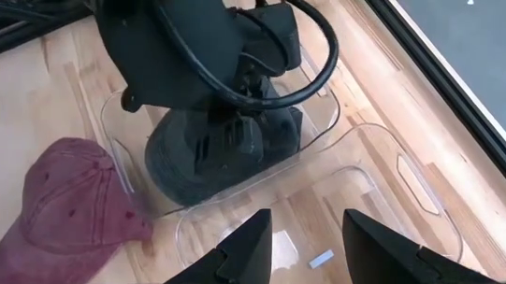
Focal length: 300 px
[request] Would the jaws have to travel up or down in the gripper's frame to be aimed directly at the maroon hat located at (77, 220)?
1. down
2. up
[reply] 1.
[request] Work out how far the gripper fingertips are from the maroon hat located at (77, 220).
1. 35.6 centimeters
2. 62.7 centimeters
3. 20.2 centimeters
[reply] 1.
